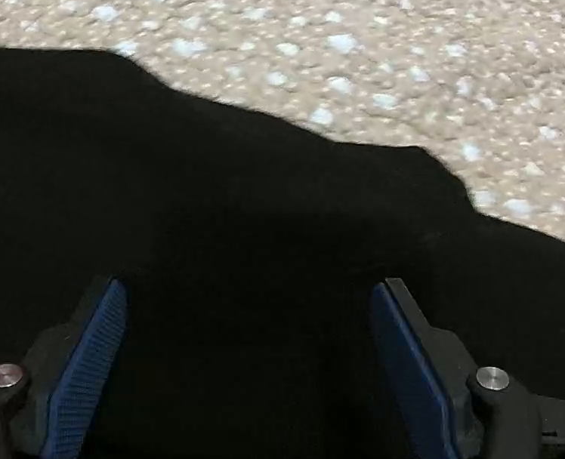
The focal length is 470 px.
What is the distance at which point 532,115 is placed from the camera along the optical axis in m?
0.30

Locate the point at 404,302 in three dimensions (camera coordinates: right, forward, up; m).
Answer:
(0.029, 0.106, -0.017)

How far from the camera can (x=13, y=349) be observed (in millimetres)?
113

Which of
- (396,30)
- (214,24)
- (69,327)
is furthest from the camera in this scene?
(396,30)

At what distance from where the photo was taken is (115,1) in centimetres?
24.7

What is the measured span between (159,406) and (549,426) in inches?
3.82

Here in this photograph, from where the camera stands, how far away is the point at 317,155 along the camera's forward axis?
17.4 cm

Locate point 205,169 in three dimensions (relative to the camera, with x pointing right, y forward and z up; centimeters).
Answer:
(-2.6, 15.3, 2.0)

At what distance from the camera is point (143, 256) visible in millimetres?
137

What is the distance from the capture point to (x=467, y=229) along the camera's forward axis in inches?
6.87

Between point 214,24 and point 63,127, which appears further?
point 214,24

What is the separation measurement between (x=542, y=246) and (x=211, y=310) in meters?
0.14

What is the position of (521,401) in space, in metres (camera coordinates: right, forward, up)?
(0.043, 0.072, -0.032)

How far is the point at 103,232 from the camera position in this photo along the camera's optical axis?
0.14 m

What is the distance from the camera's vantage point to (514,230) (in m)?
0.18

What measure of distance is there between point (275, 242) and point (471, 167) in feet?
0.50

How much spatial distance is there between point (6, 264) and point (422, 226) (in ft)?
0.47

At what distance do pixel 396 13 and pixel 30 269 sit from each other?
0.30m

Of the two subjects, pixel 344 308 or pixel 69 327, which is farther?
pixel 344 308

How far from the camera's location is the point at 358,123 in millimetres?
238

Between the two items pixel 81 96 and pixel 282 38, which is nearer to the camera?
pixel 81 96

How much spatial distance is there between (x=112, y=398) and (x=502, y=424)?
9.9cm

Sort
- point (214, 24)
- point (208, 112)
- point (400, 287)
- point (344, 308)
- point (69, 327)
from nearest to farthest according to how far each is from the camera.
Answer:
point (69, 327) → point (400, 287) → point (344, 308) → point (208, 112) → point (214, 24)
